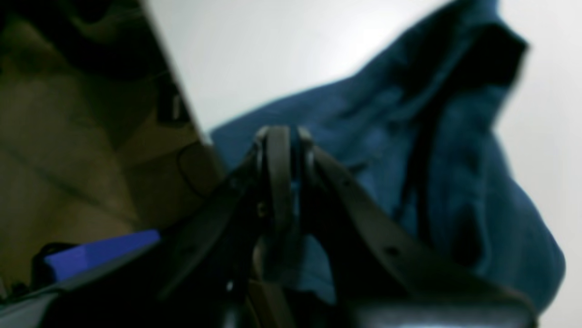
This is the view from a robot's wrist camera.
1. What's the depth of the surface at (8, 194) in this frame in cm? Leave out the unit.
92.2
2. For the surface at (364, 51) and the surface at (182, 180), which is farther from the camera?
surface at (182, 180)
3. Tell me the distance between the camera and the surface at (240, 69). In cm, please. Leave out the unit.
19.6
